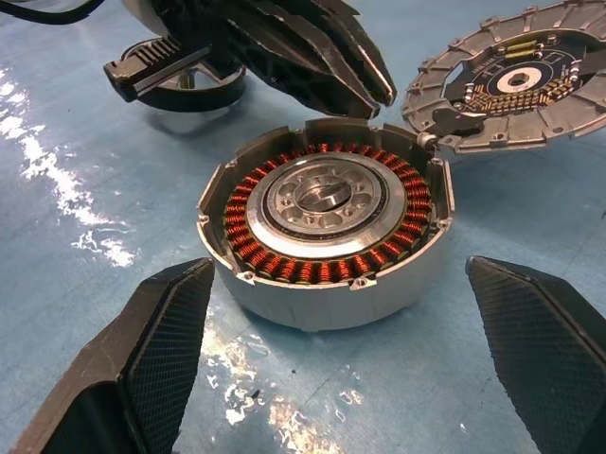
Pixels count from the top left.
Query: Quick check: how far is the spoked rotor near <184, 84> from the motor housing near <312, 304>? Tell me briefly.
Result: The distance from the spoked rotor near <184, 84> to the motor housing near <312, 304> is 19.1 cm.
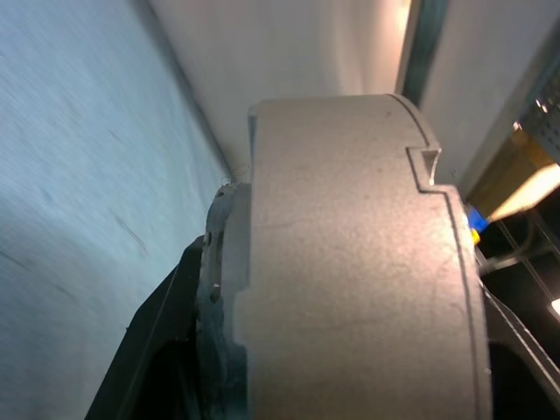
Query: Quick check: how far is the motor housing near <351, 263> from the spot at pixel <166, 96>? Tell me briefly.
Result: The distance from the motor housing near <351, 263> to the spot at pixel <166, 96> is 37.2 cm.
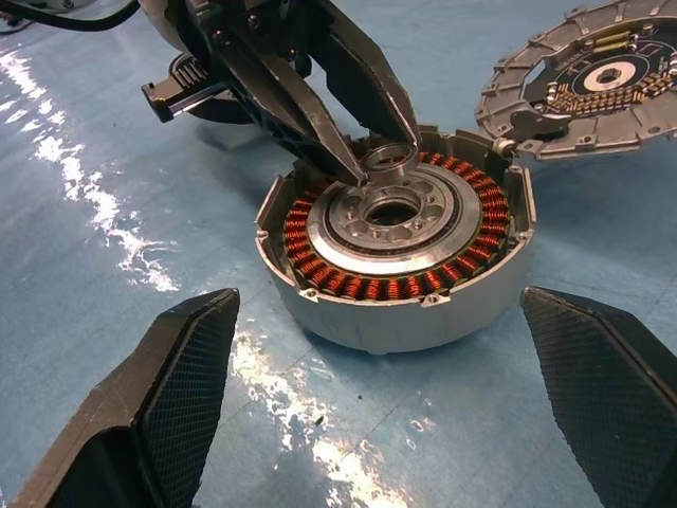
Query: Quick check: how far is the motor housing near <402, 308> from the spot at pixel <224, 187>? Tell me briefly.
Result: The distance from the motor housing near <402, 308> to the spot at pixel <224, 187> is 14.9 cm.
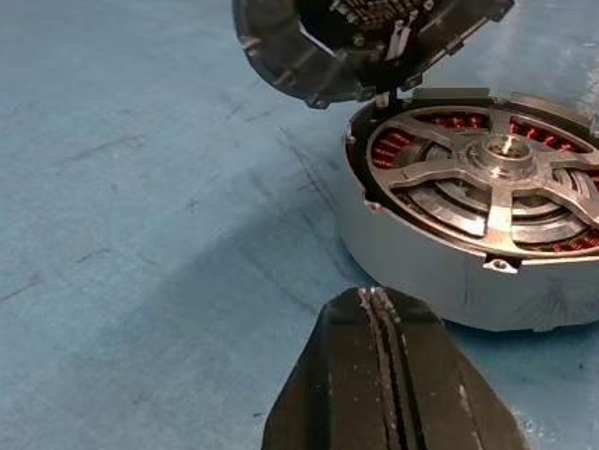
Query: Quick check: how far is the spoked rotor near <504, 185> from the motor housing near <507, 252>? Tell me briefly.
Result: The distance from the spoked rotor near <504, 185> to the motor housing near <507, 252> is 3.4 cm.
